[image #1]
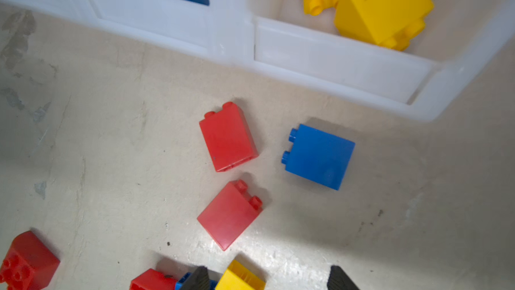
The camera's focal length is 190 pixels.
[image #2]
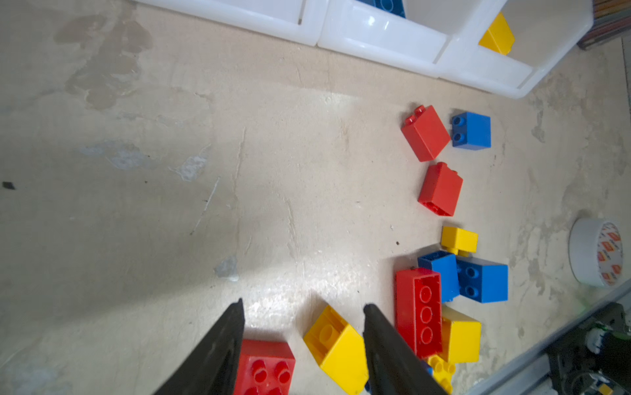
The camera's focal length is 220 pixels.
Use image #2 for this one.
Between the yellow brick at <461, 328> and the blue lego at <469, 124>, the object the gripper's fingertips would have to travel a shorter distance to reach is the yellow brick.
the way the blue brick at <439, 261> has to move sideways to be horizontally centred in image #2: left.
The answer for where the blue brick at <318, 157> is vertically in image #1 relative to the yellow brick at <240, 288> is up.
